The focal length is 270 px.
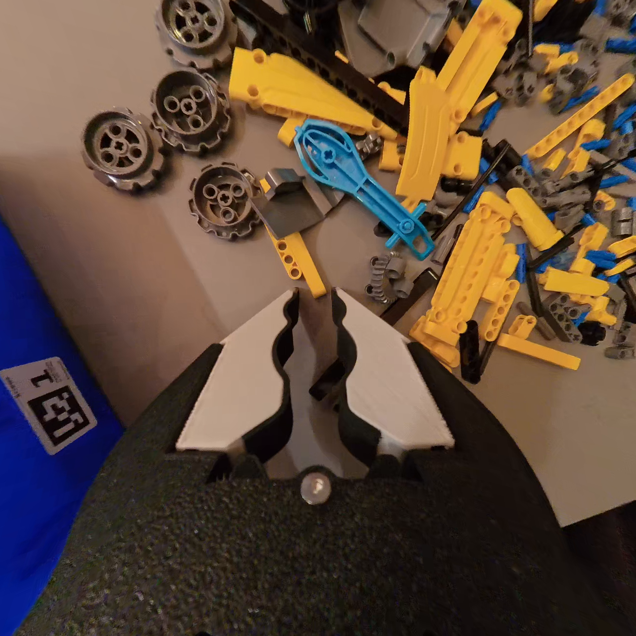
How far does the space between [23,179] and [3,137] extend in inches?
0.86

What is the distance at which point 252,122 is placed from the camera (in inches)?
5.81

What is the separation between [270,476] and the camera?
6.54 inches

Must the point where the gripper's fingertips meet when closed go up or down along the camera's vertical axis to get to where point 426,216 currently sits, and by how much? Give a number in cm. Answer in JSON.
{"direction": "up", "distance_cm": 4.3}

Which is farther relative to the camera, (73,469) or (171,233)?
(171,233)

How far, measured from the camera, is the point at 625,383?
0.179m

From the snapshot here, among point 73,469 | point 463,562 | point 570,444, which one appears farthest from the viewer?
point 570,444

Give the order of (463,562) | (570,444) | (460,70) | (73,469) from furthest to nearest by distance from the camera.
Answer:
(570,444) → (460,70) → (73,469) → (463,562)

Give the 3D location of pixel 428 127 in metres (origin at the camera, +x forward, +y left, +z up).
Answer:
(0.135, -0.056, 0.097)

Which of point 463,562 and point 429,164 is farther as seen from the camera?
point 429,164

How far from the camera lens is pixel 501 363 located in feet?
0.562

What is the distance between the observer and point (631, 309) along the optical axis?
0.547 feet

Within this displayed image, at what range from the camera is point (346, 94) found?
0.134 metres

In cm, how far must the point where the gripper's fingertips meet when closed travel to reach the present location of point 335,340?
3.2

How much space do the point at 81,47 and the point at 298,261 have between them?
0.511 ft

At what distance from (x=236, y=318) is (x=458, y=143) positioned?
0.529 ft

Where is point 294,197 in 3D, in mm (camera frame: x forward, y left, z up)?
(144, 12, 65)

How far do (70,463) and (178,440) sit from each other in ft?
0.320

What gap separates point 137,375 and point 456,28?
0.260 m

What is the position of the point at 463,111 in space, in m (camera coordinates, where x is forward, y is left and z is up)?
(0.142, -0.077, 0.110)

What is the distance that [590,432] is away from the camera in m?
0.180

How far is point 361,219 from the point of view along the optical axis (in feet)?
0.515

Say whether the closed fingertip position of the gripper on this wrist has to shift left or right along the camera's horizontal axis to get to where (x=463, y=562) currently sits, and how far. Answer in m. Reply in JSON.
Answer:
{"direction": "right", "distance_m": 0.023}

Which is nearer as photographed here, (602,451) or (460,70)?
(460,70)

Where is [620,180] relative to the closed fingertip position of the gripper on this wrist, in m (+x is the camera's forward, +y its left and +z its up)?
(0.008, -0.183, 0.068)

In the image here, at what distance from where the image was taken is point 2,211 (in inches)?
5.58

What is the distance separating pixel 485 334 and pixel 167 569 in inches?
6.87
